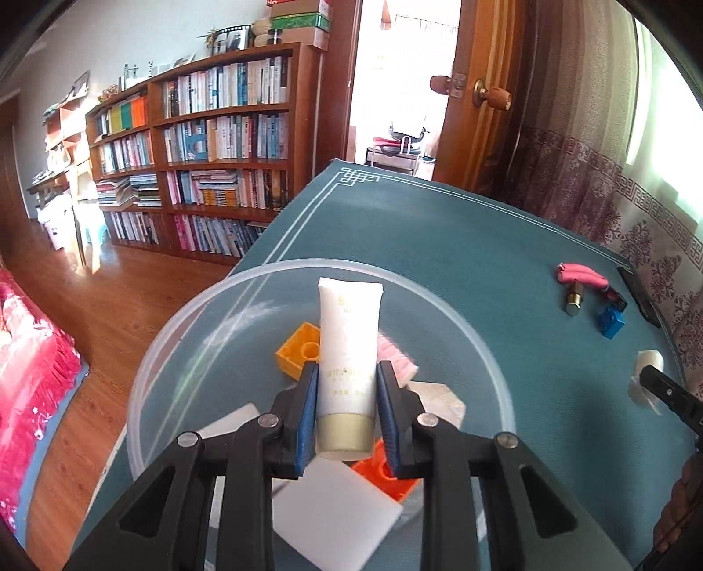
(1) Less than 4 inches between the lens and the yellow brick at (x=297, y=352)?
A: Yes
B: No
Solution: B
(2) Give me the depth of the lipstick at (x=574, y=301).
A: 15.9 inches
B: 9.2 inches
Solution: B
(3) Where along the depth axis is the white block at (x=334, y=518), counting from the camera?
A: 3.4 inches
B: 6.0 inches
C: 10.5 inches
Solution: A
(4) So how far away from us is the teal desk at (x=440, y=237) in this picture?
A: 12.5 inches
B: 27.1 inches
Solution: A
(5) How long would a straight line from the yellow brick at (x=297, y=352) to the teal desk at (x=440, y=237) be?
A: 6.2 inches
B: 9.4 inches
C: 4.1 inches
D: 2.7 inches
Solution: B
(6) What depth does the camera see the surface at (x=540, y=243) at?
A: 26.8 inches
B: 13.9 inches
Solution: B
(7) Compared with the surface at (x=167, y=311), is the white tube at (x=347, y=356) farther from the camera?
A: Yes
B: No
Solution: B
(8) Answer this for the image: the surface at (x=557, y=223) closer to the camera than the surface at (x=315, y=392)?
A: No
B: Yes
Solution: A
